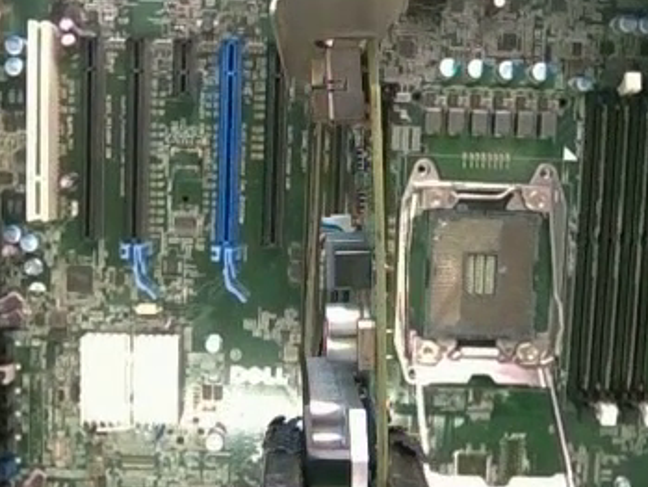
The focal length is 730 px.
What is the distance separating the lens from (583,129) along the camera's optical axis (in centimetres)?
33.2

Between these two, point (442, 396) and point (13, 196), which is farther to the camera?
point (442, 396)

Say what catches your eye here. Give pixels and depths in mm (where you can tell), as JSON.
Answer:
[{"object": "motherboard", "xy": [138, 320], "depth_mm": 331}, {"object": "gpu", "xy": [342, 255]}]

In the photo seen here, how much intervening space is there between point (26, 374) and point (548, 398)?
0.24 m

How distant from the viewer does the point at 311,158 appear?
0.33 metres

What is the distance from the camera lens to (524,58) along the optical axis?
328 millimetres

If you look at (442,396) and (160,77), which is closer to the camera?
(160,77)

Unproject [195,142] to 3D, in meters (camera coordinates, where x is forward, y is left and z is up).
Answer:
(0.325, 0.057, 0.045)

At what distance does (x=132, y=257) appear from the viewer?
0.32m

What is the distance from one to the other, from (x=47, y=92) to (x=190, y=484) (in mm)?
189

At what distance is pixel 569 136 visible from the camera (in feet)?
1.09

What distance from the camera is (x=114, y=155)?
12.72 inches

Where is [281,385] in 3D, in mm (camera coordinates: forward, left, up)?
(339, 20, -65)

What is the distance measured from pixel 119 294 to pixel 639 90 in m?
0.25

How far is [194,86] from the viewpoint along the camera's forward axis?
1.052ft

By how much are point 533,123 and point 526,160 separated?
0.02 m

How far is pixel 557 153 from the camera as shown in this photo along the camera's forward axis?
0.33m
